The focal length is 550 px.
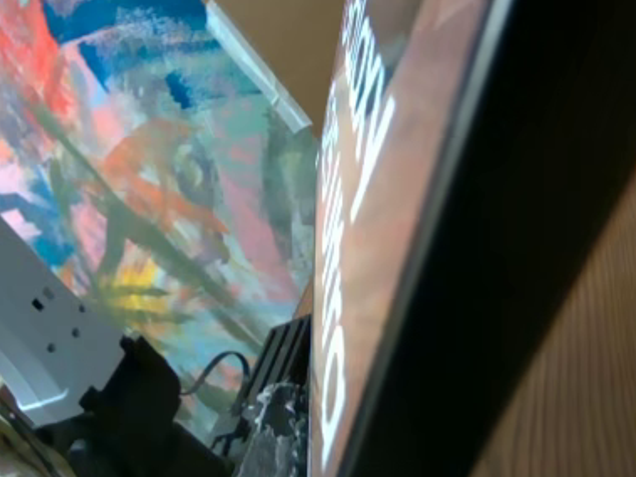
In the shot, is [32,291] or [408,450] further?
[32,291]

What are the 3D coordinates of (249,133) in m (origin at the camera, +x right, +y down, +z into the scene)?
(-0.117, -0.177, 0.913)

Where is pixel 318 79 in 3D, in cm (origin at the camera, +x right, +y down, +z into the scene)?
(-0.1, -23.6, 80.3)

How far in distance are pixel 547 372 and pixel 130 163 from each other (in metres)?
0.878

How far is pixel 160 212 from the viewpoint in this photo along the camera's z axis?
1.082 metres

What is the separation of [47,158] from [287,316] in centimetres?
58.8

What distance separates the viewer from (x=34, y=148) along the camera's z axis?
107.9 cm

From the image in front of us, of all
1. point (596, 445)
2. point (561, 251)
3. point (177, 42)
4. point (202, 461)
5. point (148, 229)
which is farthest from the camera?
point (148, 229)

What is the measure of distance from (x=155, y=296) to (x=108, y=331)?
0.920 metres

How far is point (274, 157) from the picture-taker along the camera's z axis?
3.037ft

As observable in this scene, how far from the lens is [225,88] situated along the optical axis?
875mm

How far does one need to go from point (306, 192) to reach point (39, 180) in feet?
1.969

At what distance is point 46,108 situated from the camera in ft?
3.307

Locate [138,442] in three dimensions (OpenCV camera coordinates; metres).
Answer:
(-0.122, 0.138, 0.370)

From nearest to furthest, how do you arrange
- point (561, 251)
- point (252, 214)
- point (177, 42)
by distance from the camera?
1. point (561, 251)
2. point (177, 42)
3. point (252, 214)

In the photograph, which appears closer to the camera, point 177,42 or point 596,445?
point 596,445

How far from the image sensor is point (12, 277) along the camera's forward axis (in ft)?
1.049

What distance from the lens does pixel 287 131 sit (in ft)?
2.917

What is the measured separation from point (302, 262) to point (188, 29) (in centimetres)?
46.0

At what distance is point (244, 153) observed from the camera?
3.082 ft

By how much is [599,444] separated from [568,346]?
7.2 centimetres

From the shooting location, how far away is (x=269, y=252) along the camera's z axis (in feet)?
3.467
